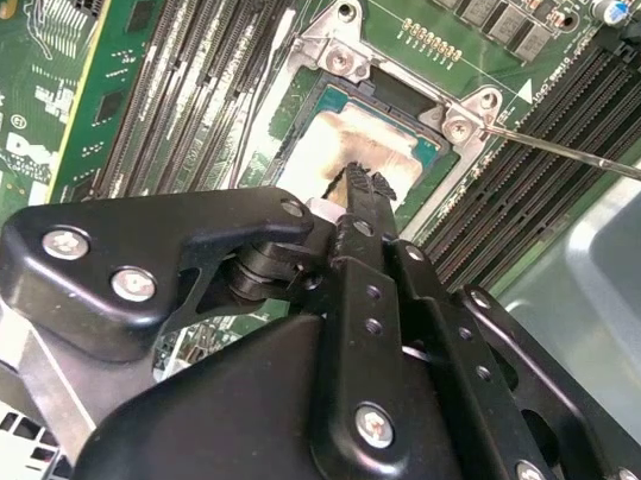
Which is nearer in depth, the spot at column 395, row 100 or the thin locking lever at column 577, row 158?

the thin locking lever at column 577, row 158

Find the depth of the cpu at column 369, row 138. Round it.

about 0.16 meters

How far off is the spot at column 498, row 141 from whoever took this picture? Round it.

about 0.17 meters

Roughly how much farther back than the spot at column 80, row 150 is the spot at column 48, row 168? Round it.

about 0.03 meters

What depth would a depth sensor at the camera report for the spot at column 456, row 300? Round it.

about 0.12 meters

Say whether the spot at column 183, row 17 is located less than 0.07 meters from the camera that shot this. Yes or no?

no

